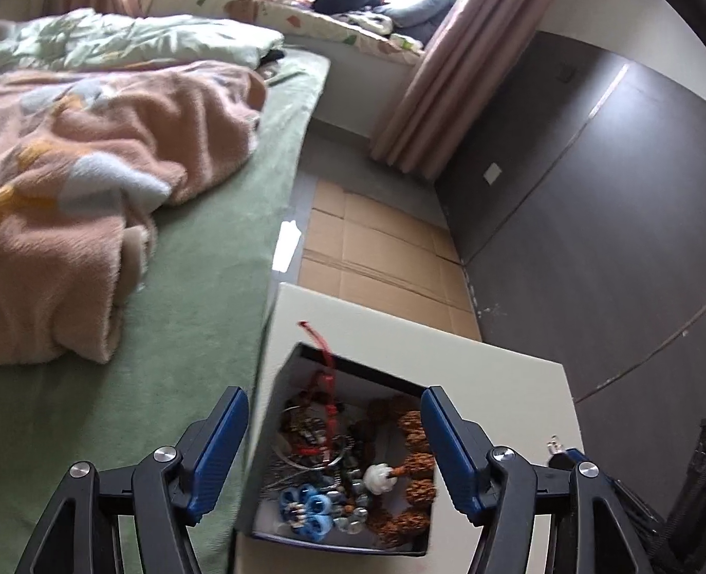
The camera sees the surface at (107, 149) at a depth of 7.5 inches.
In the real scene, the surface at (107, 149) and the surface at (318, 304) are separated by 9.6 inches, point to point.
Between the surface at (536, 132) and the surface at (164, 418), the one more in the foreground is the surface at (164, 418).
